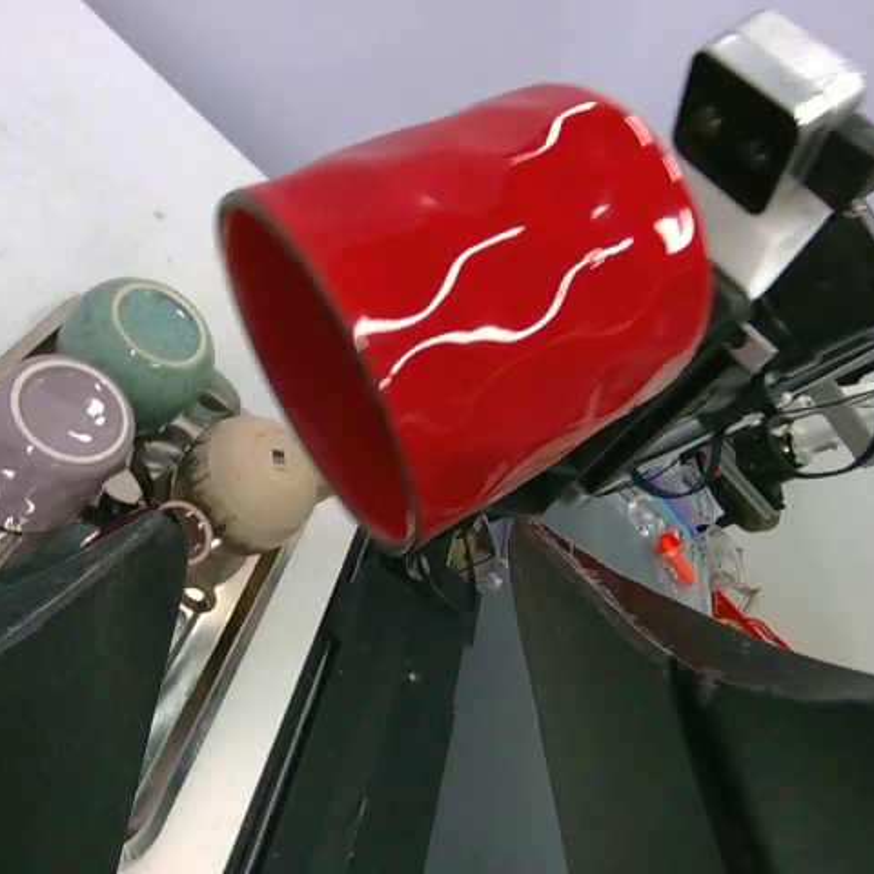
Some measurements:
Compared with the rounded beige mug near 254,485, is the purple mug near 44,426 on the right or the left in the picture?
Left
Which direction, right or left, takes the gripper farther from the teal mug near 144,337?
Right
Which way, up or down in the image, would the teal mug near 144,337 have to slide to end up at the rounded beige mug near 254,485?
Down
